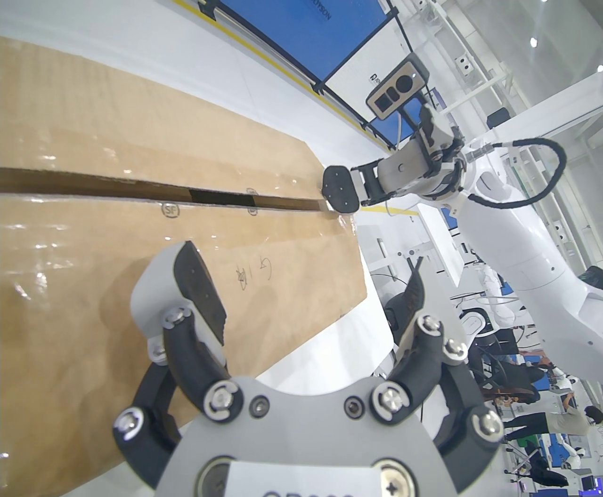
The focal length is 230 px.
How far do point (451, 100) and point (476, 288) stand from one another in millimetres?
4990

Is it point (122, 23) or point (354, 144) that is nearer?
point (122, 23)

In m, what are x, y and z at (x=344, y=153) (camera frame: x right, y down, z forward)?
(0.454, -1.147, 2.682)

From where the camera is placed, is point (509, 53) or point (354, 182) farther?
point (509, 53)

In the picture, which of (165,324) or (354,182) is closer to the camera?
(165,324)

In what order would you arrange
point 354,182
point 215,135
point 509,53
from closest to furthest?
1. point 215,135
2. point 354,182
3. point 509,53

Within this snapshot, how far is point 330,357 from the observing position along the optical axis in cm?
44.7

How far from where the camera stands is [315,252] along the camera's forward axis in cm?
24.6

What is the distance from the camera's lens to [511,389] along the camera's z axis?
1999 millimetres

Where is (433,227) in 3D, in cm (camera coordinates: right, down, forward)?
(83.6, -14.2, 147.0)

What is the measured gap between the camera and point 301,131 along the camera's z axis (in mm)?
2075

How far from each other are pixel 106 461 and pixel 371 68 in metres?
3.561

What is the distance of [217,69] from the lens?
1.492 m

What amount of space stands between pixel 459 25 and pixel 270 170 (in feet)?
22.090

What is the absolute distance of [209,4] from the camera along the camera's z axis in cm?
158.9

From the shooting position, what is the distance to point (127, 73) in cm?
15.3

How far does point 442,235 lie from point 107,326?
1.844 meters

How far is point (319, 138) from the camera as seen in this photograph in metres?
2.314

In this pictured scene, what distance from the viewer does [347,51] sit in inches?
92.63

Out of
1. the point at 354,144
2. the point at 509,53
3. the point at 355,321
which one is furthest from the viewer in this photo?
the point at 509,53

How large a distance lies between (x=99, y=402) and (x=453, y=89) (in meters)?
6.698

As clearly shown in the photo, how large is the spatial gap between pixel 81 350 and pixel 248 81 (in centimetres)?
214.8

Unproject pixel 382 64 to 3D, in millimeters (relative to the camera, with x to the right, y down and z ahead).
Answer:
(920, -2260, 2647)
